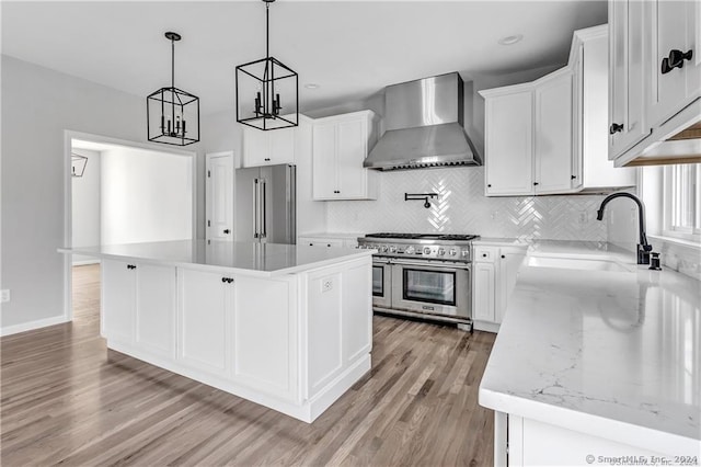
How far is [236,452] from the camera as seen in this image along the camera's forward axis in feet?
5.81

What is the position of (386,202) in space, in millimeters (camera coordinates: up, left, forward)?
(413, -470, 4707)

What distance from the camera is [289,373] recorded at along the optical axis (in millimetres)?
2023

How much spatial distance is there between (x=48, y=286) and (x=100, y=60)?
2.44 meters

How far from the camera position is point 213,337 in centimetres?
232

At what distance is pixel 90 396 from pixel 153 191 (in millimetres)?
5685

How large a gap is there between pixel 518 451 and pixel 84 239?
32.9 feet

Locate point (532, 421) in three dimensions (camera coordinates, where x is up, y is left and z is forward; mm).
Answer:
(-290, -282, 551)

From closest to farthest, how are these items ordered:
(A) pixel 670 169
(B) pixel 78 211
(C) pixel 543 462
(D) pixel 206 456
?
(C) pixel 543 462, (D) pixel 206 456, (A) pixel 670 169, (B) pixel 78 211

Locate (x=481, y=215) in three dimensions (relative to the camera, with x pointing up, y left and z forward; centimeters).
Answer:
(21, -151, 411)

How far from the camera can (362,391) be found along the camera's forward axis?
2.39 meters

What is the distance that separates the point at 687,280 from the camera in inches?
58.4

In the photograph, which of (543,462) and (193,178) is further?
(193,178)

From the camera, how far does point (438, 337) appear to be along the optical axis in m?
3.48

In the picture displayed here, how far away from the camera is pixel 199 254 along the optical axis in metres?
2.39

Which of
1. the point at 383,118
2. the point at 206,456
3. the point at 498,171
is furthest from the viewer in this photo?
the point at 383,118

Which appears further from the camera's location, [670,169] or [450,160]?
[450,160]

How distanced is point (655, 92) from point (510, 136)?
283 centimetres

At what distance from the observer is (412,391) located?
2.38 metres

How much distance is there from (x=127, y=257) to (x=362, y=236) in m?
2.71

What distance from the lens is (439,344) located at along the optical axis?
3270 mm

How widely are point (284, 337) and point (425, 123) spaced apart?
2988 millimetres

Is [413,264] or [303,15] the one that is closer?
[303,15]
